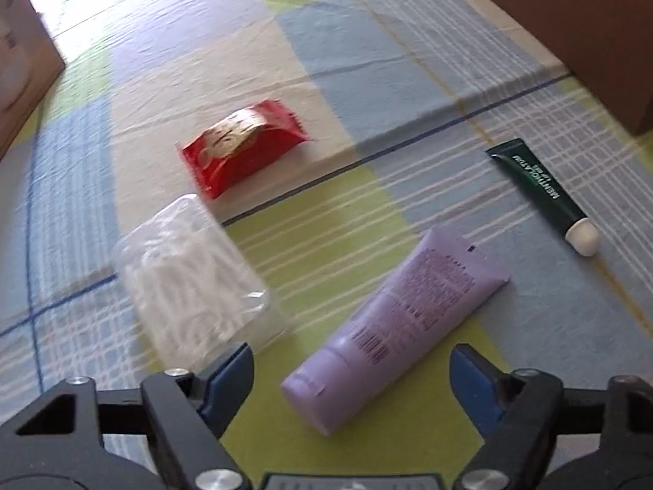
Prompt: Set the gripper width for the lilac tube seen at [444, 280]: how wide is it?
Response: approx. 3.2 centimetres

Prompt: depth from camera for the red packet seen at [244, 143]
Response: approx. 23.4 centimetres

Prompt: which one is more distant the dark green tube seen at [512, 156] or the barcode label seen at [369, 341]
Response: the dark green tube

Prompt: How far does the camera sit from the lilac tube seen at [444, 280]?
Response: approx. 19.7 centimetres

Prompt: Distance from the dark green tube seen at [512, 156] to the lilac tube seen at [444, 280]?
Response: approx. 9.1 centimetres

